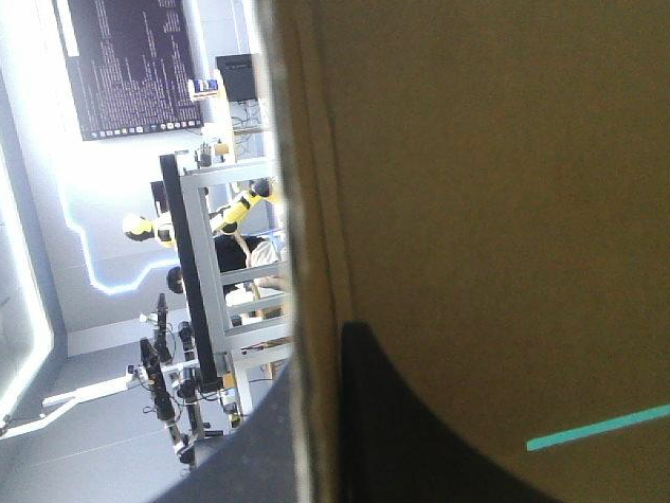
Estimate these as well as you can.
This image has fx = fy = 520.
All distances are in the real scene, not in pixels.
* **d(the spot at (118, 50), the spot at (196, 103)):** 2.8 ft
* **d(the spot at (180, 408), the spot at (84, 353)):** 13.0 ft
* **d(the spot at (104, 233), the spot at (20, 279)):** 2.7 ft
* **the spot at (20, 279) distance from viewpoint:** 15.3 ft
* **the spot at (84, 353) z-depth:** 17.3 ft
* **measured depth of the spot at (180, 408):** 6.1 ft
